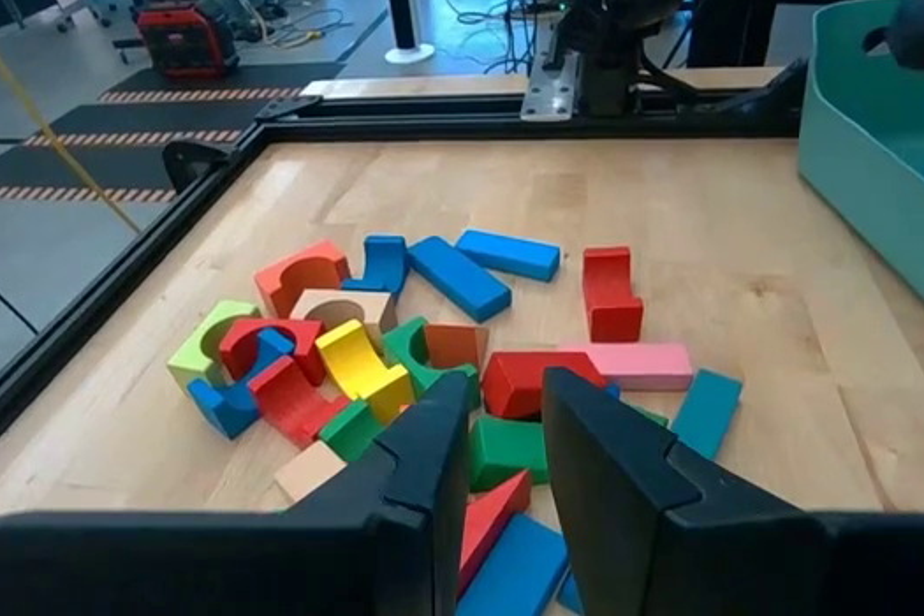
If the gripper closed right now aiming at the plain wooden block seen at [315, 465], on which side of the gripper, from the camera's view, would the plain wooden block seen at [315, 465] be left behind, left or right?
left
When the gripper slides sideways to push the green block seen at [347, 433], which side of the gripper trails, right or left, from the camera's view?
right
